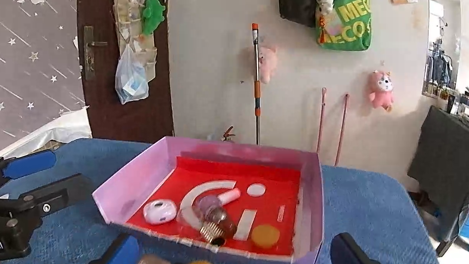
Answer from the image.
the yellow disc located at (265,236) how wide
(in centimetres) approximately 3.8 centimetres
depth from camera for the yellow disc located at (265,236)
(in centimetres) approximately 30.2 centimetres
